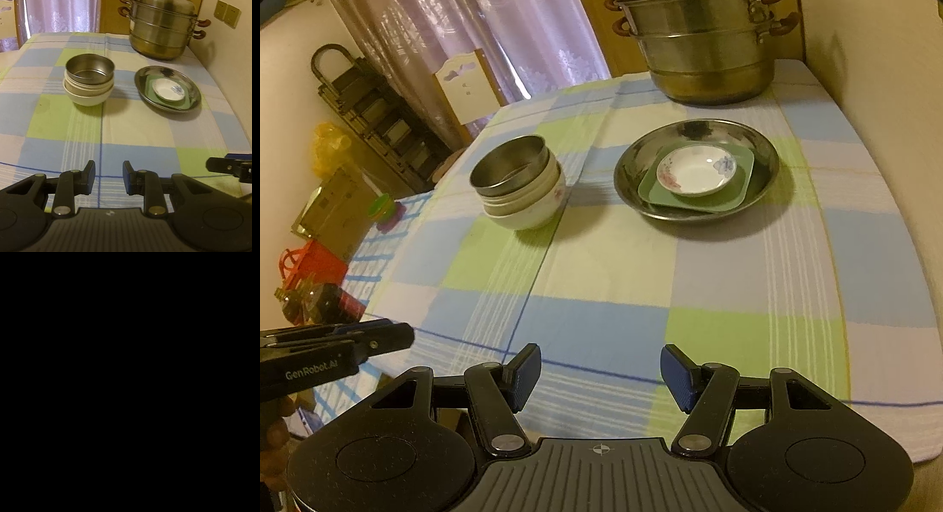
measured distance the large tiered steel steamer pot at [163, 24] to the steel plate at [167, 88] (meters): 0.246
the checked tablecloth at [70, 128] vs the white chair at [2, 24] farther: white chair
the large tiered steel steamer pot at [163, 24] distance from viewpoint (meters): 0.494
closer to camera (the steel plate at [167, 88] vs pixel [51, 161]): pixel [51, 161]
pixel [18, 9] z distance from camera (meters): 0.912
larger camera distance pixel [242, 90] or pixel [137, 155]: pixel [242, 90]
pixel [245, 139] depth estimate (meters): 0.431
